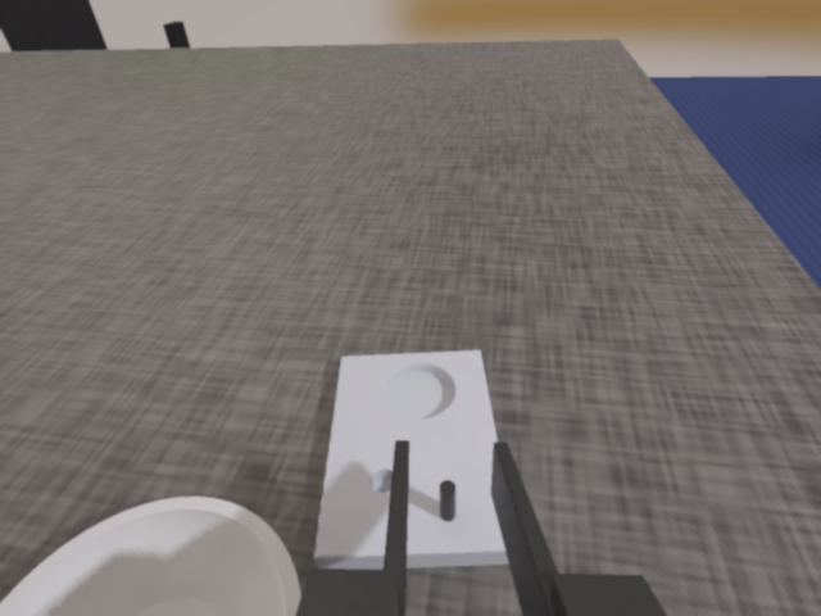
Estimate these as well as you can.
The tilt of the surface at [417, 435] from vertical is 90 degrees.
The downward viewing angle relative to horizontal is 38 degrees.
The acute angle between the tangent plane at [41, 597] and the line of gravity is 26 degrees.
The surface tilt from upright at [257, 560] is 35 degrees.
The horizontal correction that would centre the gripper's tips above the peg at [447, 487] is 0.9 cm.
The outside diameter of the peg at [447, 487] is 0.5 cm.
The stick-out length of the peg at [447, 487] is 1.5 cm.
